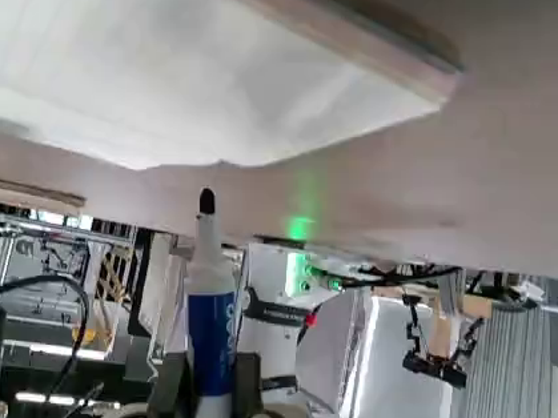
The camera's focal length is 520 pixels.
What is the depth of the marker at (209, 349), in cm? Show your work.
Physical size ≈ 1.2 cm
Endpoints: (189, 349), (233, 349)
Apparent size = 233 - 189 = 44 px
Distance from the camera = focal length × physical size / apparent size = 520 × 1.2 / 44 = 14.2 cm
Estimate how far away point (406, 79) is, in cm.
14.4
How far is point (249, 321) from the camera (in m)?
0.934
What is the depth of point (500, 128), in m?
0.190
